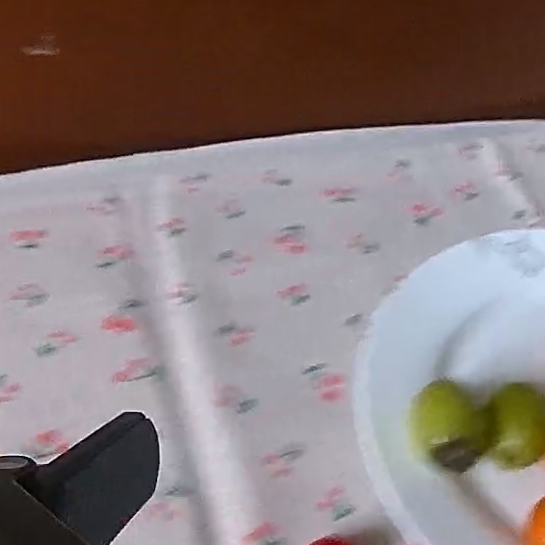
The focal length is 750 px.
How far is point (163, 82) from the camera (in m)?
0.35
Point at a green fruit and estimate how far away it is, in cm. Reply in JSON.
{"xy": [449, 427], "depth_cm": 25.1}
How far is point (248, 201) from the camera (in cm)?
36.0
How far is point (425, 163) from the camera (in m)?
0.40
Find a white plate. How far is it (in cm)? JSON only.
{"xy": [493, 310], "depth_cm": 32.8}
